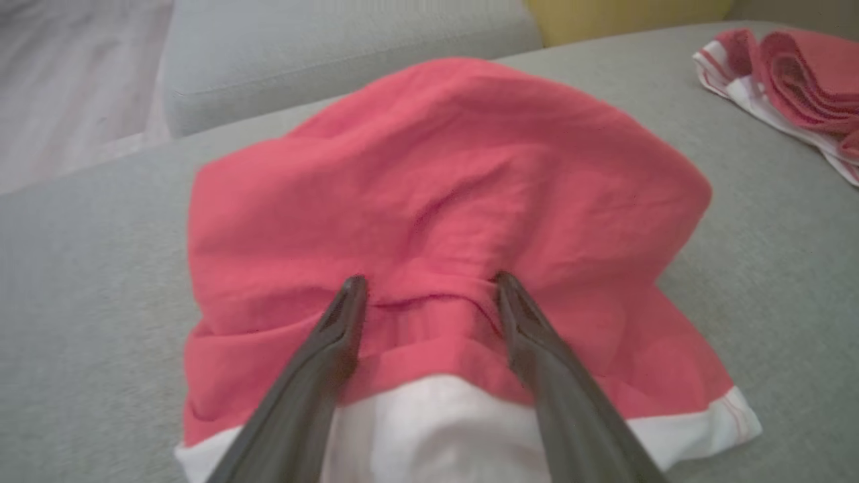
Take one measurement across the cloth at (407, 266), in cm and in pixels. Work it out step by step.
Real size ≈ 16.0 cm
Endpoints: (191, 271), (670, 260)
Size in pixels = √((670 − 191)² + (271 − 260)²) = 479 px
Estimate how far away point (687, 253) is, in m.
0.166
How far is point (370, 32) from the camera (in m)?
0.421
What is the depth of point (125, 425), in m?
0.131
